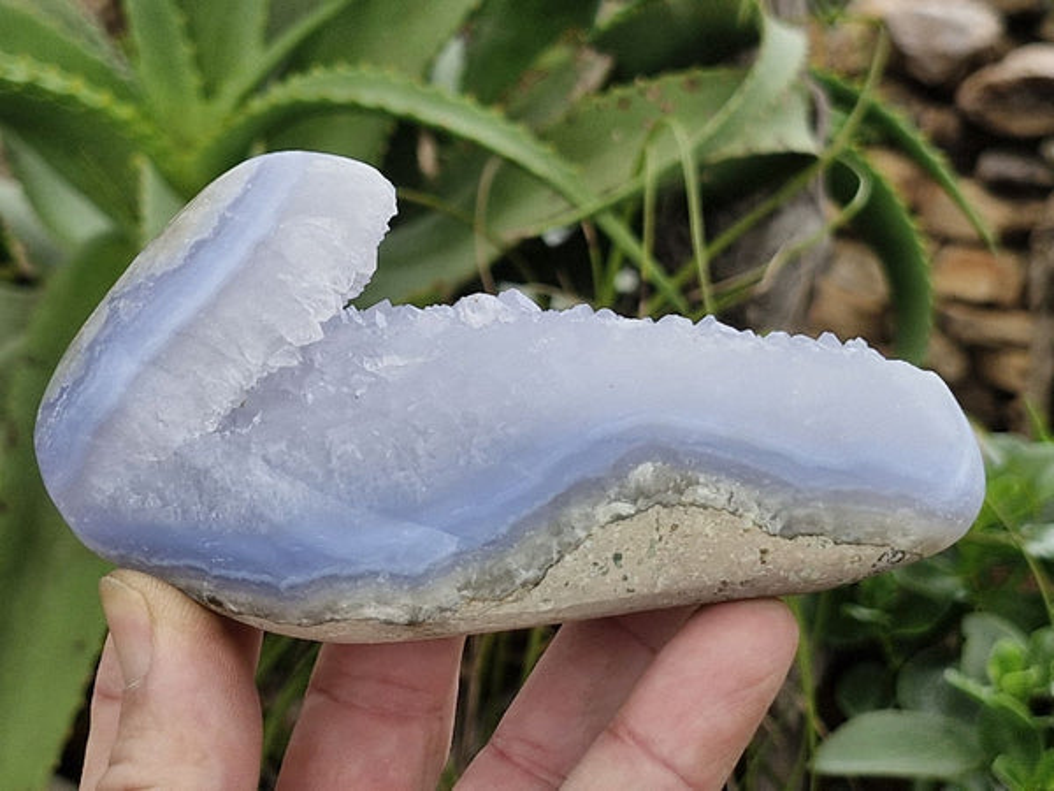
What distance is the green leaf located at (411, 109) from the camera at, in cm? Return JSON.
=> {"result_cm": 61.7}
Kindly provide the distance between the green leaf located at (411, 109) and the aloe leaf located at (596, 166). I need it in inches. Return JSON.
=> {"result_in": 4.2}
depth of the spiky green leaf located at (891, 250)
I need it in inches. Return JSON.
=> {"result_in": 29.2}
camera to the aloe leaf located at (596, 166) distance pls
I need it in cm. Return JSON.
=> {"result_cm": 70.0}
